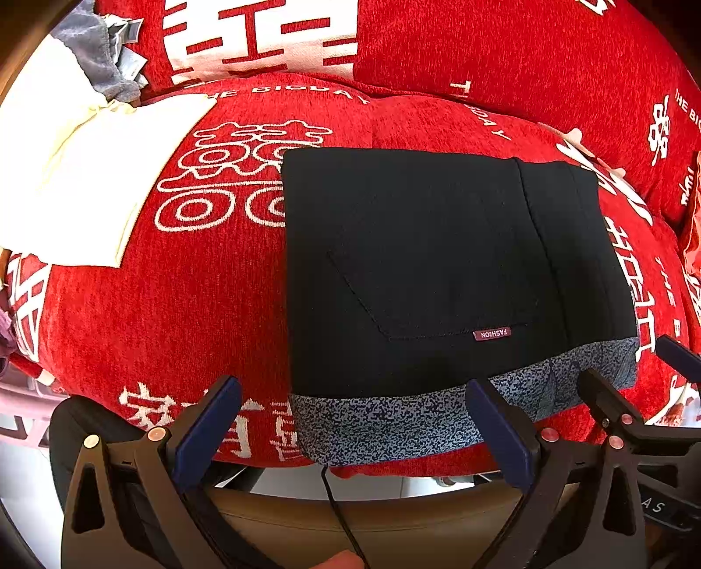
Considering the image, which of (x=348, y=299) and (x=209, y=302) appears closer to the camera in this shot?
(x=348, y=299)

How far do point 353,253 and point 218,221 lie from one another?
12.7cm

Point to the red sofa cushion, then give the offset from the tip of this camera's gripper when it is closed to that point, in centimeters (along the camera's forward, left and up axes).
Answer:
(175, 315), offset (4.0, 13.2, 2.2)

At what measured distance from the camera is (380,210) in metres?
0.151

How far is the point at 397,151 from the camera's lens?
0.170 meters

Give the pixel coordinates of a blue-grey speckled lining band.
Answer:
[394,420]

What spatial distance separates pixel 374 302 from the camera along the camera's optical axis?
13.6 cm

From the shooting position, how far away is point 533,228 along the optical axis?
14.3 cm

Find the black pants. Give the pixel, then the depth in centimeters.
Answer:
(420, 262), 14.1 centimeters

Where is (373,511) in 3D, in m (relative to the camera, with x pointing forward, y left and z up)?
(0.175, -0.018, -0.179)

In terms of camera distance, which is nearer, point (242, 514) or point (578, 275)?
point (578, 275)

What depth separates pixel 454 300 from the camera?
0.135 meters

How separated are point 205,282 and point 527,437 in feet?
0.685

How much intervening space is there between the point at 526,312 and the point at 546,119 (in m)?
0.467

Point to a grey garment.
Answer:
(96, 52)

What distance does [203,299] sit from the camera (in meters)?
0.177

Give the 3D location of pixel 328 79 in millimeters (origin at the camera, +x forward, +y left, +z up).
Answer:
(355, 41, 382)

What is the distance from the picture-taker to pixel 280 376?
17.8 cm

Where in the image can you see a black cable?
(340, 516)

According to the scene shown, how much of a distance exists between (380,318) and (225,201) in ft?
0.552

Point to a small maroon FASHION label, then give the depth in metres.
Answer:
(491, 333), 0.129 metres

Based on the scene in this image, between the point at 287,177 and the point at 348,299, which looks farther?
the point at 287,177

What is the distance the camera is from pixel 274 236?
0.653ft
